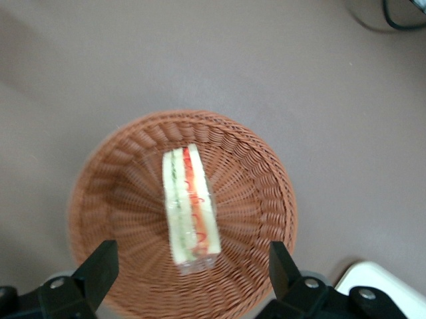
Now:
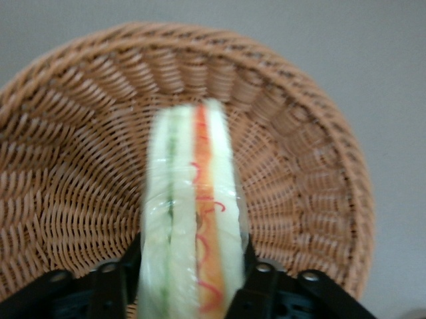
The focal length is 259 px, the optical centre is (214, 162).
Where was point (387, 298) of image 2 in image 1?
[326, 251]
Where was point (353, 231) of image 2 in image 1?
[284, 207]
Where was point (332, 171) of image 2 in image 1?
[269, 175]
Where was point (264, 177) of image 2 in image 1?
[234, 182]
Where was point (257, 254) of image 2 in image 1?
[236, 228]
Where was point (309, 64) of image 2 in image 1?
[254, 112]
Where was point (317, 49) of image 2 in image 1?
[258, 103]
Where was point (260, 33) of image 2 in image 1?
[223, 98]
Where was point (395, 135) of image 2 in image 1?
[315, 147]
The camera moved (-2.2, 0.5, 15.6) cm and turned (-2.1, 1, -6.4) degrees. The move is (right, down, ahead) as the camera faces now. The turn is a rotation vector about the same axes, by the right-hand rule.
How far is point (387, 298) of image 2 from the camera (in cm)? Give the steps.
Same point in image 1: (326, 251)
Lens distortion: small
Corrected for the turn = (326, 251) rotated by (2.1, -1, 6.4) degrees = (309, 251)
Disparity in x = 309 - 387 = -78 px
Pixels from centre = 309 - 214 = 95 px
Depth = (focal length * move right - pixels from centre * move ahead) / disparity = (259 * (-2.2) - 95 * 15.6) / (-78) = (-569.8 - 1482) / (-78) = -2051.8 / (-78) = 26.3 cm
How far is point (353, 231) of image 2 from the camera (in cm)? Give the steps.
Same point in image 1: (284, 207)
Lens distortion: small
Corrected for the turn = (284, 207) rotated by (2.1, -1, 6.4) degrees = (274, 204)
Disparity in x = 274 - 353 = -79 px
Pixels from centre = 274 - 214 = 60 px
Depth = (focal length * move right - pixels from centre * move ahead) / disparity = (259 * (-2.2) - 60 * 15.6) / (-79) = (-569.8 - 936) / (-79) = -1505.8 / (-79) = 19.1 cm
